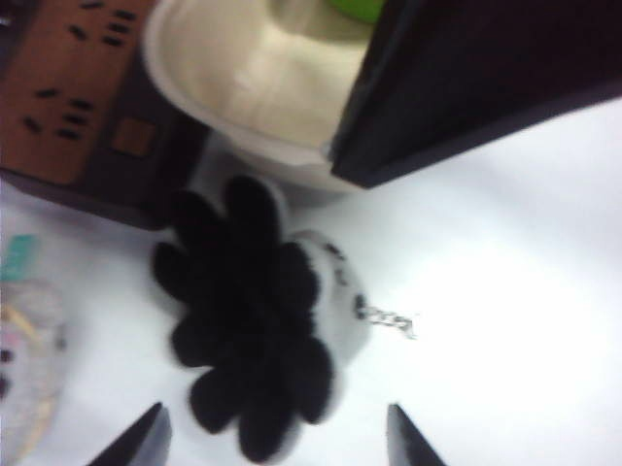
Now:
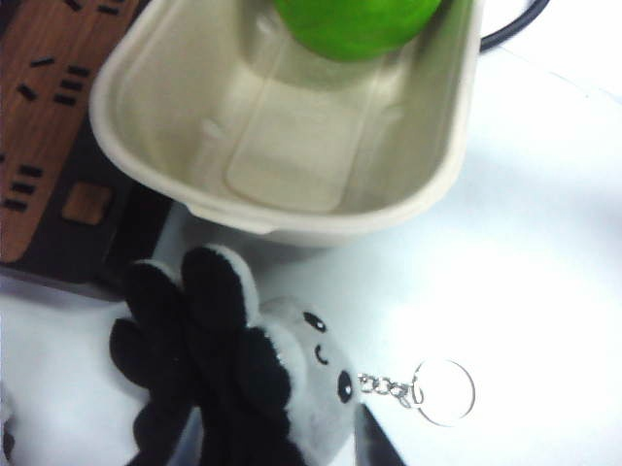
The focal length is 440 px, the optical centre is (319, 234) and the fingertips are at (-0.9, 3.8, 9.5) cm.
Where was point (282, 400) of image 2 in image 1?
[312, 301]
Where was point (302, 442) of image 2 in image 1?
[328, 340]
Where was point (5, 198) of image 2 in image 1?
[59, 128]
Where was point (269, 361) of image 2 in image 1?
[301, 266]
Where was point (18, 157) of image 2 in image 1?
[70, 92]
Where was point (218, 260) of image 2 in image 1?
[257, 185]
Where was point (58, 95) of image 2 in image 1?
[107, 37]
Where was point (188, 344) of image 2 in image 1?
[225, 259]
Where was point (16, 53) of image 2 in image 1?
out of view
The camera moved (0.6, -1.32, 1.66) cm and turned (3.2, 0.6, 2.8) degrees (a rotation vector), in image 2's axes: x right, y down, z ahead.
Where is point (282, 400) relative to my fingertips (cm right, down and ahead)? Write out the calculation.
Same point in image 1: (312, 301)
Lens distortion: small
Corrected for the turn = (312, 301) rotated by (-3.2, -0.6, -2.8) degrees = (311, 327)
Disparity in y = 327 − 400 = -73 px
Pixels from centre = 327 − 234 = 93 px
Depth = (focal length × move down − pixels from centre × move ahead) ÷ disparity = (440 × (-1.32) − 93 × 1.66) ÷ (-73) = (-580.8 − 154.38) ÷ (-73) = -735.18 ÷ (-73) = 10.1 cm
Right of the camera = (x − centre x) × depth ÷ focal length = (282 − 319) × 10.1 ÷ 440 = -0.8 cm
Down from the camera = (y − centre y) × depth ÷ focal length = (400 − 234) × 10.1 ÷ 440 = 3.8 cm
Offset = (right, down, depth) − fingertips = (-0.8, 3.8, 10.1) − (-0.9, 3.8, 9.5) = (0.1, 0.0, 0.6) cm
Between the fingers? maybe
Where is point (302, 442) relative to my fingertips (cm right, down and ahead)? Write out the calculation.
Same point in image 1: (328, 340)
Lens distortion: small
Corrected for the turn = (328, 340) rotated by (-3.2, -0.6, -2.8) degrees = (329, 366)
Disparity in y = 366 − 442 = -76 px
Pixels from centre = 366 − 234 = 132 px
Depth = (focal length × move down − pixels from centre × move ahead) ÷ disparity = (440 × (-1.32) − 132 × 1.66) ÷ (-76) = (-580.8 − 219.12) ÷ (-76) = -799.92 ÷ (-76) = 10.5 cm
Right of the camera = (x − centre x) × depth ÷ focal length = (302 − 319) × 10.5 ÷ 440 = -0.4 cm
Down from the camera = (y − centre y) × depth ÷ focal length = (442 − 234) × 10.5 ÷ 440 = 5.0 cm
Offset = (right, down, depth) − fingertips = (-0.4, 5.0, 10.5) − (-0.9, 3.8, 9.5) = (0.5, 1.2, 1.0) cm
Between the fingers? maybe
